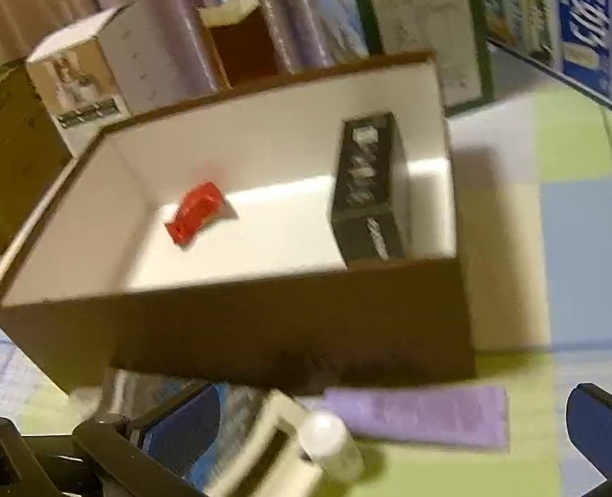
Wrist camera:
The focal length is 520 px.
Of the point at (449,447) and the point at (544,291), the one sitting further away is the point at (544,291).
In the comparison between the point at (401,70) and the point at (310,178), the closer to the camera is the point at (401,70).
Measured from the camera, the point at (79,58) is 24.1 inches away.
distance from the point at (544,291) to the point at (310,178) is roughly 10.3 inches
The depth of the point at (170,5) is 58.4 inches.
